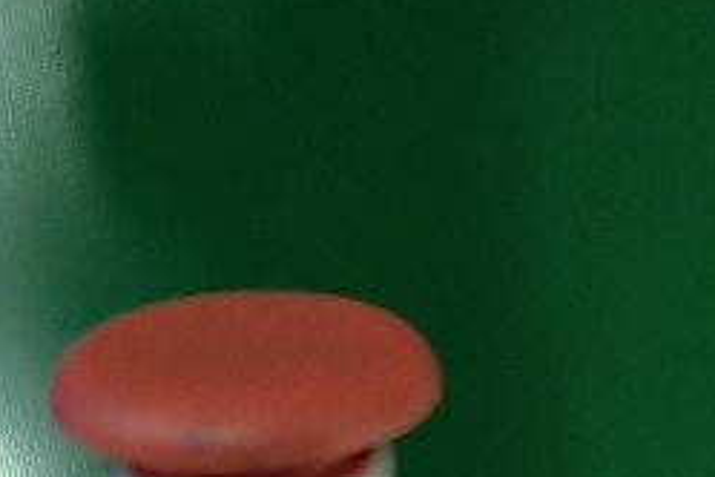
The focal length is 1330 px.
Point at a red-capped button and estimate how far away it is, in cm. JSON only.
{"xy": [259, 386], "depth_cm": 14.6}
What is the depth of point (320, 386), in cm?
14.6
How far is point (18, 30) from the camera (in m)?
0.25
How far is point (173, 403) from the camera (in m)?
0.14
